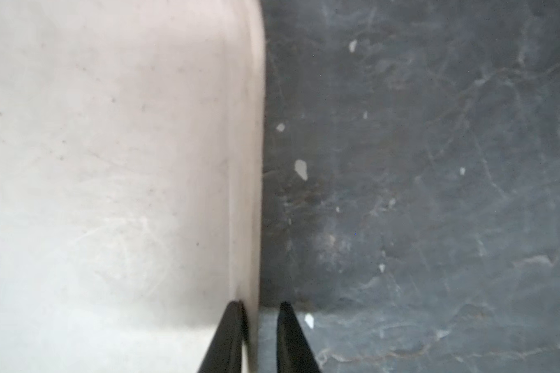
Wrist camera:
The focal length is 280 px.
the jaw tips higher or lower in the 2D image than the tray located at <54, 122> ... lower
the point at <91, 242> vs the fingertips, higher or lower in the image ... higher
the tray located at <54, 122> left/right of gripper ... left
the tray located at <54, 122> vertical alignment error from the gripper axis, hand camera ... up: 2.4 inches
